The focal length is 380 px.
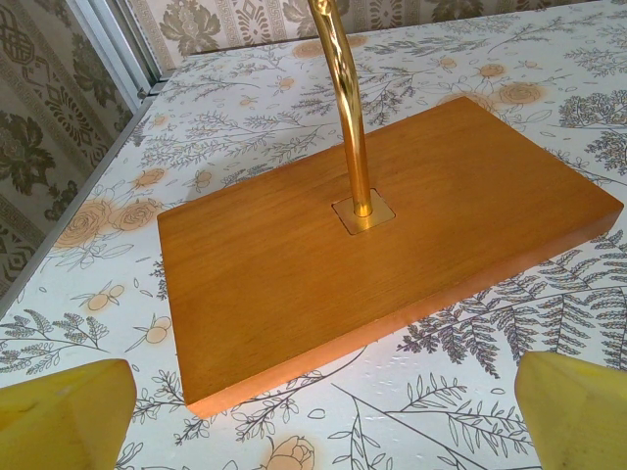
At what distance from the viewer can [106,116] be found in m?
0.42

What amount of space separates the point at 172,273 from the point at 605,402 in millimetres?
178

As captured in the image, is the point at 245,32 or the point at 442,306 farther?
the point at 245,32

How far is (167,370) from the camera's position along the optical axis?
0.18 metres

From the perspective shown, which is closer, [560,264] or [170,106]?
[560,264]

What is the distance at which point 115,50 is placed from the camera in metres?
0.41

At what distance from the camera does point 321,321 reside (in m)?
0.16

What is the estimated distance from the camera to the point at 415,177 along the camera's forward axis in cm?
20.9

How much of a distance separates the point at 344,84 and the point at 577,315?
13.8 cm

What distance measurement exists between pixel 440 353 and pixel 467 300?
3.0 centimetres

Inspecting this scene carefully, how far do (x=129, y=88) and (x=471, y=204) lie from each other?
0.42m

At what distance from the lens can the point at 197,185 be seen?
0.27 meters

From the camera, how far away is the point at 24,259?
1.037 feet

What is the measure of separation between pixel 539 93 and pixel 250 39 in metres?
0.30

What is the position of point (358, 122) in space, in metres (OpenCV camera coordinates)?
(0.017, -0.047, 0.160)

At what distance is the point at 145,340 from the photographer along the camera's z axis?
19.1 cm

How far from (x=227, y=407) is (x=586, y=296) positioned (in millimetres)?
163

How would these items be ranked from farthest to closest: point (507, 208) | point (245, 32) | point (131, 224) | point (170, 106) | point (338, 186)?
point (245, 32)
point (170, 106)
point (131, 224)
point (338, 186)
point (507, 208)

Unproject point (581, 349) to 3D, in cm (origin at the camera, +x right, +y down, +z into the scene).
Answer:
(10.7, 4.6, 15.3)

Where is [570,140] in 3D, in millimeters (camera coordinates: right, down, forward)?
(157, -59, 233)

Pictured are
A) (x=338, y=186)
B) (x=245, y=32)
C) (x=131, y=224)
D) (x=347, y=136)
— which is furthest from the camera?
(x=245, y=32)

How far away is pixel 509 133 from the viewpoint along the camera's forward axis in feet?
0.72

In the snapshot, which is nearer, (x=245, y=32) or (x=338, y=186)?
(x=338, y=186)
